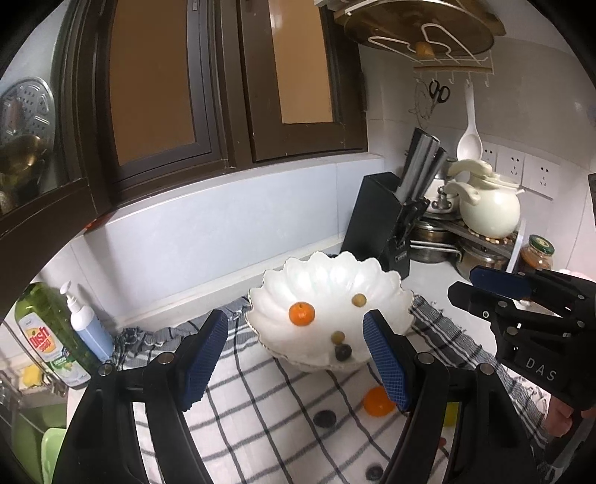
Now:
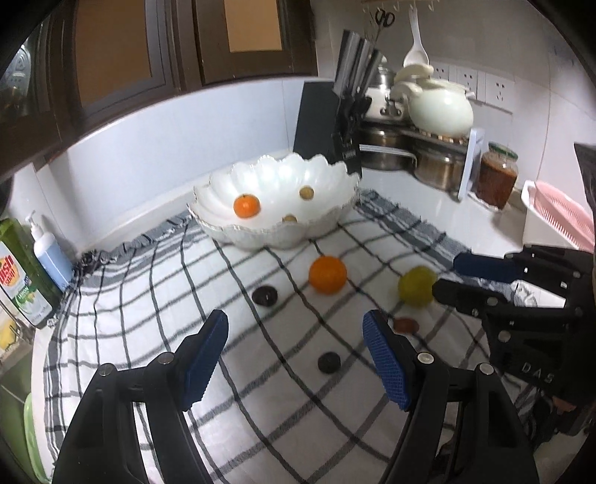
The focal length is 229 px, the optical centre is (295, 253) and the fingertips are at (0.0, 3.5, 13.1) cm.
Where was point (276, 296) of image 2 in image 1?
[334, 419]
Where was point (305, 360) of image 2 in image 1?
[355, 471]
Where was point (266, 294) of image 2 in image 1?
[326, 418]
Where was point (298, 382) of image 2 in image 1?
out of view
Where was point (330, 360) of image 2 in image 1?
[376, 472]
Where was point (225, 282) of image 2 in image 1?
[284, 398]
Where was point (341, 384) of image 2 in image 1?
out of view
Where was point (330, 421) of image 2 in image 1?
out of view
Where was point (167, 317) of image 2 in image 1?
[229, 425]
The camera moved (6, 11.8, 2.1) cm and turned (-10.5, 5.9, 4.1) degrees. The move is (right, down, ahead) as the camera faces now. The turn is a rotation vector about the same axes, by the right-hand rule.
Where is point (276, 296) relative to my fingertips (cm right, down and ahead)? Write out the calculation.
Match in image 1: (334, 419)
Lens distortion: too large to triangulate
Depth by eye ≈ 25.6 cm
Right of the camera = (x - centre x) × depth / focal length = (276 - 295) × 25.6 / 229 = -2.1 cm
Down from the camera = (y - centre y) × depth / focal length = (296 - 253) × 25.6 / 229 = 4.8 cm
From the fingertips = (right, down, depth) - fingertips = (-2.1, 4.8, 25.6) - (0.0, 3.5, 13.1) = (-2.1, 1.3, 12.5) cm
Between the fingers? no
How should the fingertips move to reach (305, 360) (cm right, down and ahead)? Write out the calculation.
Match in image 1: (355, 471)
Lens distortion: too large to triangulate
Depth by eye ≈ 20.4 cm
Right of the camera ≈ 1.0 cm
Down from the camera ≈ 10.4 cm
From the fingertips = (right, down, depth) - fingertips = (1.0, 10.4, 20.4) - (0.0, 3.5, 13.1) = (1.0, 6.9, 7.3) cm
Between the fingers? no
